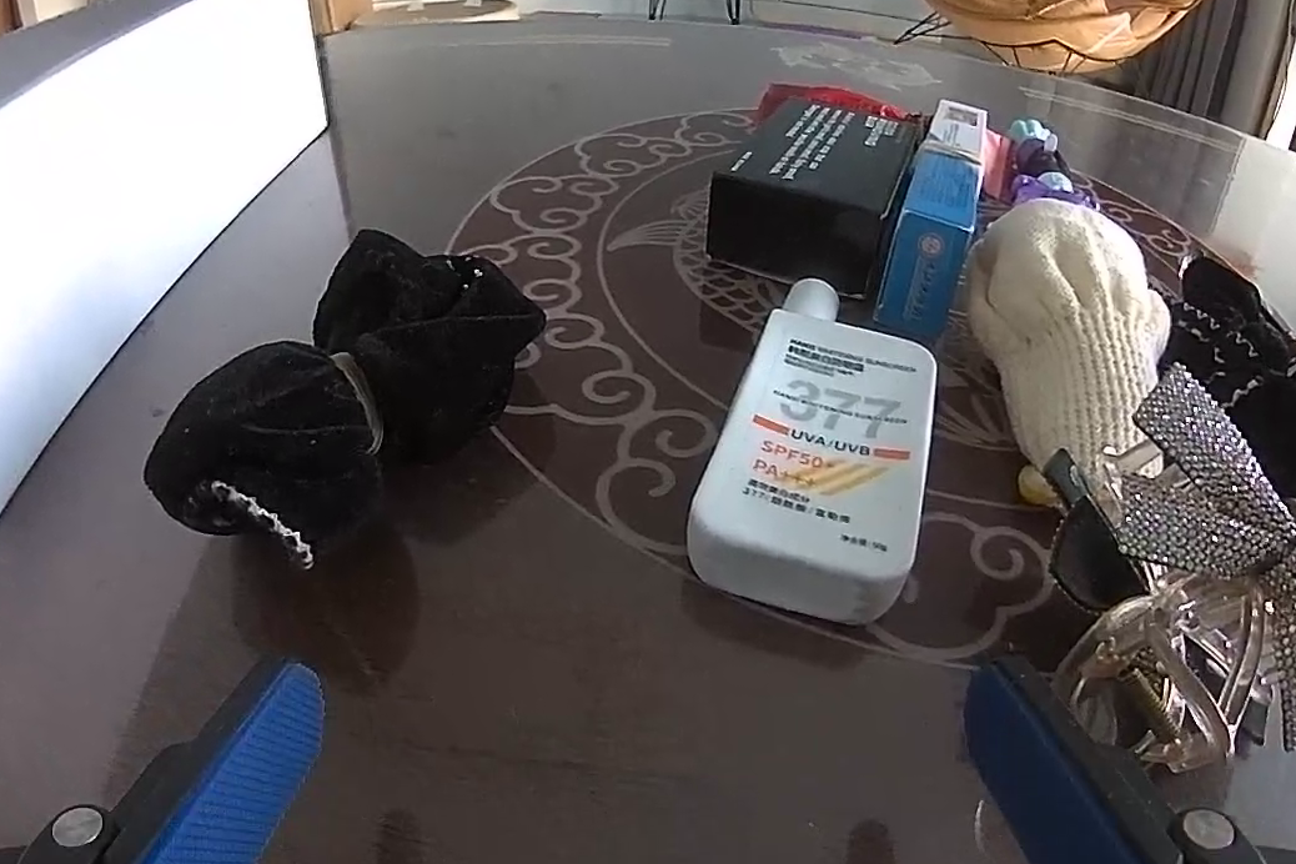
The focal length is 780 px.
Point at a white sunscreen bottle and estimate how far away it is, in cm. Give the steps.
Position in the image: (815, 471)
Edge pixels: (726, 419), (925, 500)
Size in pixels = sqrt((925 - 726)^2 + (500 - 419)^2) = 215 px
True size ≈ 4.7 cm
Depth = focal length * true size / size in pixels = 780 * 4.7 / 215 = 17.1 cm
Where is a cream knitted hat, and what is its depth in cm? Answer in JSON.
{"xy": [1065, 327], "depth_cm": 18.5}
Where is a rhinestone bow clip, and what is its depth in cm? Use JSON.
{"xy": [1240, 527], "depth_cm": 10.8}
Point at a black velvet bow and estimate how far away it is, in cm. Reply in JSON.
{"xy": [341, 402], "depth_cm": 15.2}
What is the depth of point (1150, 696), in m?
0.110
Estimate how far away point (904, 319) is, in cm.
22.2
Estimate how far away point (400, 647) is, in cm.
14.6
